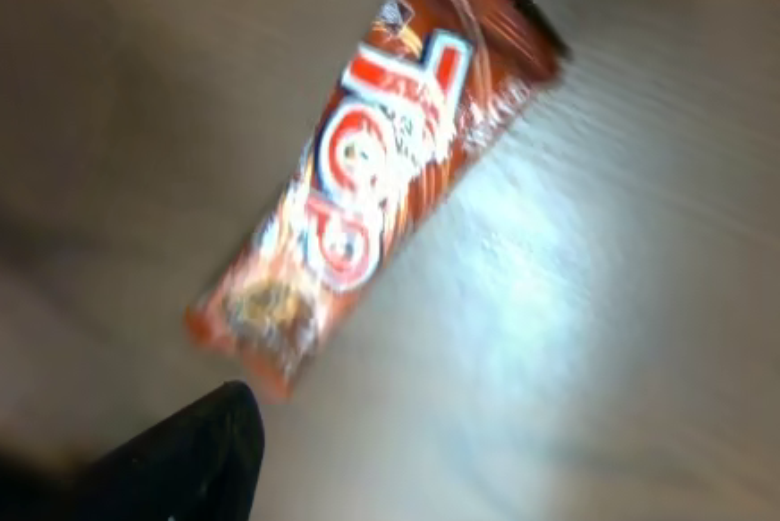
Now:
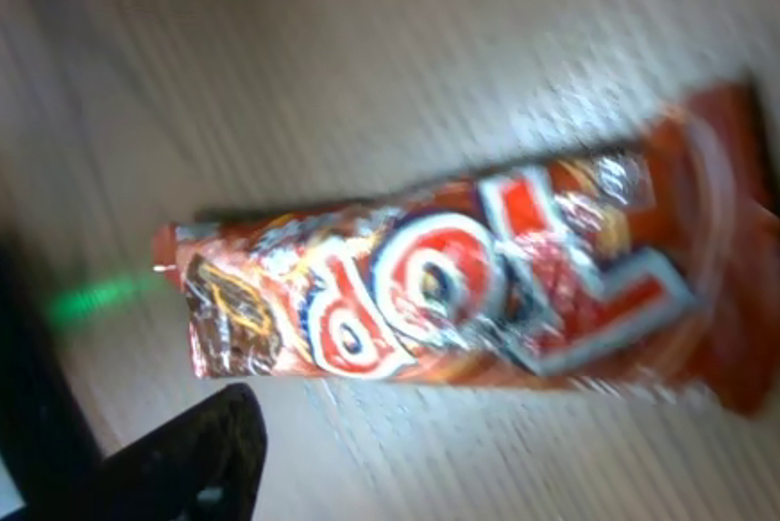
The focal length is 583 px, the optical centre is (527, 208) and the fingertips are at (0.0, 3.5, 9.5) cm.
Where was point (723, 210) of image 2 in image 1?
out of view
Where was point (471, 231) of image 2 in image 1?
[353, 108]
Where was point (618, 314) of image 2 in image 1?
[446, 83]
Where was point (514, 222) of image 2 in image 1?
[375, 82]
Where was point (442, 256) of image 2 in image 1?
[349, 136]
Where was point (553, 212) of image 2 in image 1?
[381, 57]
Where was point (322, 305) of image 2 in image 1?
[314, 241]
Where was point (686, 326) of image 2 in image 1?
[477, 62]
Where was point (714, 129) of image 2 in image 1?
out of view
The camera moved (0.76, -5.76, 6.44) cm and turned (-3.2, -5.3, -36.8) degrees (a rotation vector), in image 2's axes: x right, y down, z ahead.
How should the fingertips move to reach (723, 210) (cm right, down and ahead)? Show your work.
In image 1: out of view, so can't triangulate
Depth by eye ≈ 8.7 cm
Right of the camera = (x − centre x) × depth ÷ focal length = (723 − 527) × 8.7 ÷ 583 = 2.9 cm
Down from the camera = (y − centre y) × depth ÷ focal length = (210 − 208) × 8.7 ÷ 583 = 0.0 cm
Offset = (right, down, depth) − fingertips = (2.9, 0.0, 8.7) − (0.0, 3.5, 9.5) = (2.9, -3.5, -0.8) cm
Would closing now pinch that exact spot? no
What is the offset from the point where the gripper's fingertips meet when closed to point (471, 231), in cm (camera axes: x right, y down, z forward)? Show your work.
In image 1: (353, 108)
Lens distortion: small
Without the rotation = (353, 108) rotated by (3.2, 5.3, 36.8) degrees = (508, 10)
Shift in y = 10 − 231 = -221 px
Pixels from centre = 10 − 208 = -198 px
Depth = (focal length × move down − pixels from centre × move ahead) ÷ shift = (583 × (-5.76) − (-198) × 6.44) ÷ (-221) = (-3358.08 − (-1275.12)) ÷ (-221) = -2082.96 ÷ (-221) = 9.4 cm
Right of the camera = (x − centre x) × depth ÷ focal length = (471 − 527) × 9.4 ÷ 583 = -0.9 cm
Down from the camera = (y − centre y) × depth ÷ focal length = (231 − 208) × 9.4 ÷ 583 = 0.4 cm
Offset = (right, down, depth) − fingertips = (-0.9, 0.4, 9.4) − (0.0, 3.5, 9.5) = (-0.9, -3.1, -0.1) cm
Would closing now pinch that exact spot? no
